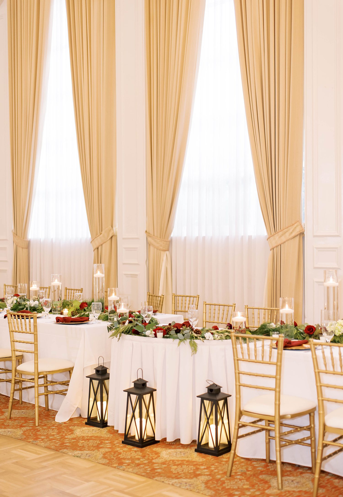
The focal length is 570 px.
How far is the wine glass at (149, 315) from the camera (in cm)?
496.1
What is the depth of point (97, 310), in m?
5.582
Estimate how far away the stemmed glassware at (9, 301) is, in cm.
649.2
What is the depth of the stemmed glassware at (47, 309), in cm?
589.1
